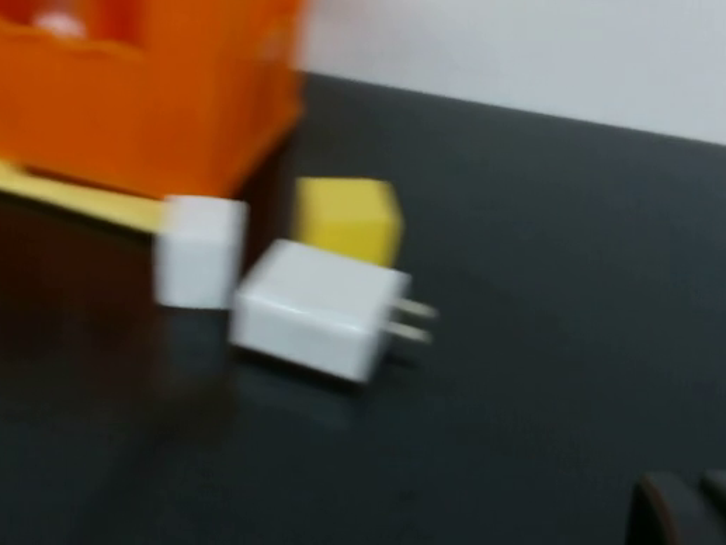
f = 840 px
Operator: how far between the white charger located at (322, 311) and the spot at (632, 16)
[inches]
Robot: 13.2 inches
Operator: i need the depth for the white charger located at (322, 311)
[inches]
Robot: 12.3 inches
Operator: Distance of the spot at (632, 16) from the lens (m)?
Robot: 0.536 meters
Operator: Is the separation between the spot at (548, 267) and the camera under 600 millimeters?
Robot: yes
